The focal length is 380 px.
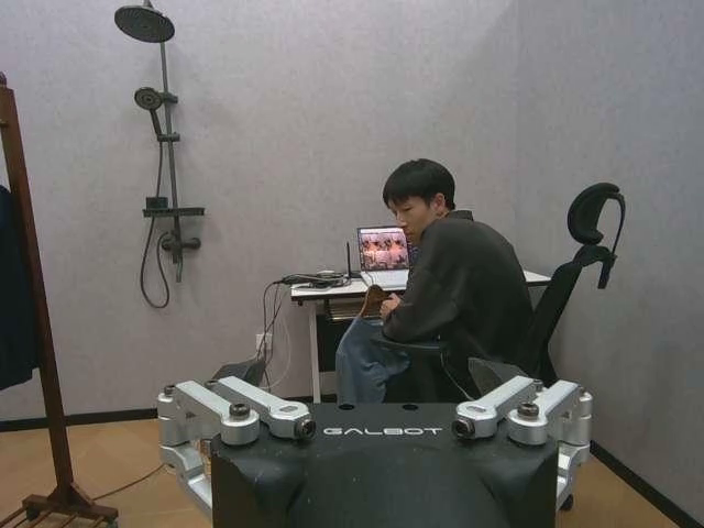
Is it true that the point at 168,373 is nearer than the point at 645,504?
No

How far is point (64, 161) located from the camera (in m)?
1.77

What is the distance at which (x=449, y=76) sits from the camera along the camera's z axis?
196.3 cm

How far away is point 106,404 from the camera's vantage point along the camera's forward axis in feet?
6.34

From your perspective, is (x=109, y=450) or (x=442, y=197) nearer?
(x=442, y=197)

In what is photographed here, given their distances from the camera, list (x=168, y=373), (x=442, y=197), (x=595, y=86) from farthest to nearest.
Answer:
(x=168, y=373) → (x=595, y=86) → (x=442, y=197)

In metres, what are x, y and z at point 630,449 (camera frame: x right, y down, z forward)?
(1.074, 0.712, 1.430)

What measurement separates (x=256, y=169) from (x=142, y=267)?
2.463 feet

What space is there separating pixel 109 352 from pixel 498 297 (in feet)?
6.15

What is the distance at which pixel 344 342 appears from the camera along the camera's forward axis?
1.20m

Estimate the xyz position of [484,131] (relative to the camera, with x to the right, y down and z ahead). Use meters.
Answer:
(0.721, -0.710, 2.027)

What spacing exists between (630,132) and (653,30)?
1.064 ft

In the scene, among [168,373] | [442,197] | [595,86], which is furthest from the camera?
[168,373]

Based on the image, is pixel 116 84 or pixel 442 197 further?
pixel 116 84

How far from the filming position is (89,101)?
174.9 centimetres

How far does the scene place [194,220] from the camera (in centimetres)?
188.4

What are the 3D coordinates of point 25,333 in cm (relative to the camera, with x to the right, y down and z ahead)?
(-101.2, 21.9, 116.1)

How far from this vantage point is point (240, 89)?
1.83m

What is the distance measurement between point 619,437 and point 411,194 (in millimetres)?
1302

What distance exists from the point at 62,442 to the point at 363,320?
3.720ft

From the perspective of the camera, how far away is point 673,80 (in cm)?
120.7

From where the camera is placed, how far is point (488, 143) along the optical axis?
2.04 m

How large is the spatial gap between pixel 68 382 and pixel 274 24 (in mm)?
2057
